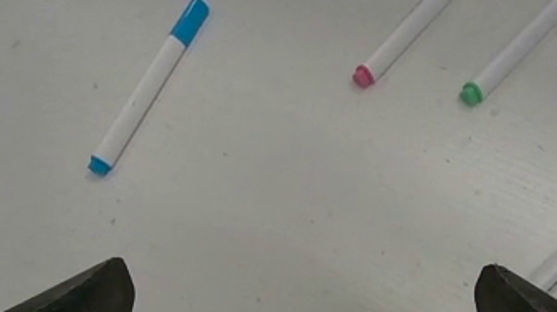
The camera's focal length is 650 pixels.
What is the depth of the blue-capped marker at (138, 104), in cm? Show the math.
True size ≈ 12.3 cm
Edge pixels: (96, 172), (203, 1)
Size in pixels = sqrt((203 - 96)^2 + (172 - 1)^2) = 202 px
Distance = focal length * true size / size in pixels = 650 * 12.3 / 202 = 39.6 cm
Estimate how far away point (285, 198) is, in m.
0.352
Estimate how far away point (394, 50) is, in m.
0.368
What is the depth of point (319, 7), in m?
0.391
